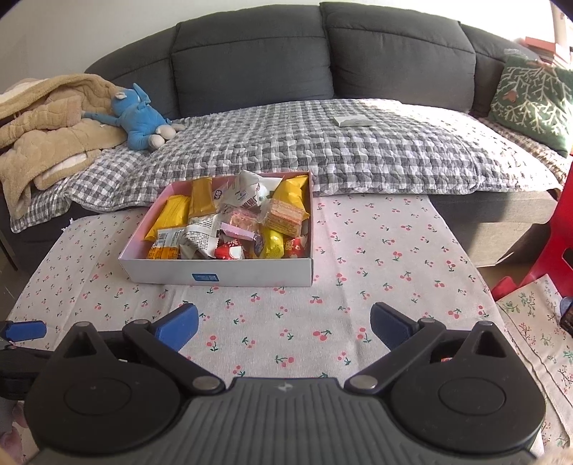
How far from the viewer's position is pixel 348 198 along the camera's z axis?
43.8cm

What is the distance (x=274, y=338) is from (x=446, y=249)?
261mm

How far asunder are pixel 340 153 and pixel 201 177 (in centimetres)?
25.8

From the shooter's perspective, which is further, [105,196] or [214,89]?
[214,89]

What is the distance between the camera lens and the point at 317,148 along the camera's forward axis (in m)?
0.453

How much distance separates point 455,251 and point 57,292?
2.079 ft

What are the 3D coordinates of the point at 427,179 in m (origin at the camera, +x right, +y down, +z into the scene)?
(0.255, -0.114, 0.418)

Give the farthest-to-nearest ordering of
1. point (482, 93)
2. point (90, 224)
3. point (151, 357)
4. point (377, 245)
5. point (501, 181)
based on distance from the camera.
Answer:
point (482, 93) → point (90, 224) → point (501, 181) → point (377, 245) → point (151, 357)

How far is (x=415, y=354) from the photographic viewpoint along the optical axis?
66 millimetres

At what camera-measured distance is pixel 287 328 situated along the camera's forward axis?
0.263m

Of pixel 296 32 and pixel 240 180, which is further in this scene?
pixel 296 32

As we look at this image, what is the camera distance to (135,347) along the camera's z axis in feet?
0.241

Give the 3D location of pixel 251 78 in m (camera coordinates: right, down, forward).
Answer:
(-0.111, -0.558, 0.775)

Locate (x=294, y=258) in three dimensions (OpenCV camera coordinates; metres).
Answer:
(0.011, 0.017, 0.297)

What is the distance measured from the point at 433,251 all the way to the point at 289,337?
22.5 centimetres

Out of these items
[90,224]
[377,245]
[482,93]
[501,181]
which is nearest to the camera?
[377,245]

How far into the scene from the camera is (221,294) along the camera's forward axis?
305 millimetres

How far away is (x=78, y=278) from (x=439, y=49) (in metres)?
1.240

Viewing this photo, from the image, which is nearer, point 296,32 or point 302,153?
point 302,153

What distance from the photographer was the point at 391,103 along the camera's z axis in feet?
2.400

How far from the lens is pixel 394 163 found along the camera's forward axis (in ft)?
1.405

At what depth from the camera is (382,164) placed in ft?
1.409

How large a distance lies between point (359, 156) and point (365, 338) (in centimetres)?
31.7
